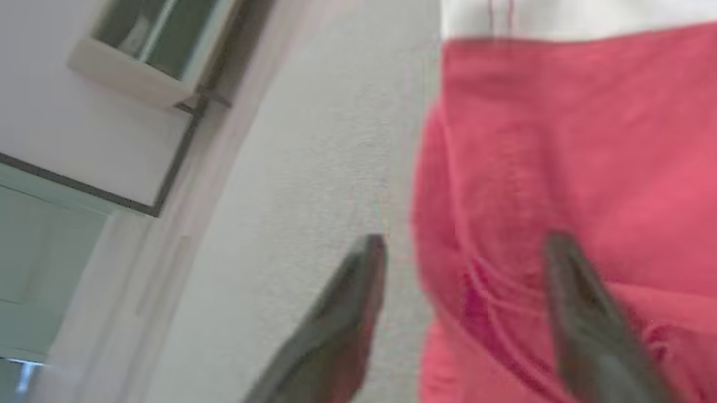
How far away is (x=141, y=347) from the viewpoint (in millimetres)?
1822

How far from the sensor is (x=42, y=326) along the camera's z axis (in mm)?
2475

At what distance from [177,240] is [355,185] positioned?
1.79 meters

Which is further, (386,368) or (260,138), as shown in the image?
(260,138)

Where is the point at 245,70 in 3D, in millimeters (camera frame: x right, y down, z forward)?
(-441, -529, 2151)

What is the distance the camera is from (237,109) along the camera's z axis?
6.569 ft

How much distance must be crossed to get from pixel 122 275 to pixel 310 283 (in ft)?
7.38

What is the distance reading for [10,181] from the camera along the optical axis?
7.485ft

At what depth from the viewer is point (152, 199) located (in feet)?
7.41

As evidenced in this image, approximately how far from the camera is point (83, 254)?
2.53 meters

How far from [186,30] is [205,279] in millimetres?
1905

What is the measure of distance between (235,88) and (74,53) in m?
0.54

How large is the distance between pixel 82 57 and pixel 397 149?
2008mm

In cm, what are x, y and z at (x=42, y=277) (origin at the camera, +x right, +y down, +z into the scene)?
(-135.9, 33.4, 245.5)

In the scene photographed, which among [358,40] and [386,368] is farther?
[358,40]

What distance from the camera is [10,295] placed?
2.40m

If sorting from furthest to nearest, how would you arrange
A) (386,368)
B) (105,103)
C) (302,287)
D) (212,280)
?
(105,103) → (212,280) → (302,287) → (386,368)

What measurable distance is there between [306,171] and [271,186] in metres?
0.06

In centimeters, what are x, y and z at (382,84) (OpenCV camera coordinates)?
(1.5, -7.4, 32.2)

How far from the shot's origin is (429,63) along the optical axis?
11.09 inches

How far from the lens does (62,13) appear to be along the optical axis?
206.2cm

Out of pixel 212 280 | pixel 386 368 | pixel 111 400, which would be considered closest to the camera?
pixel 386 368
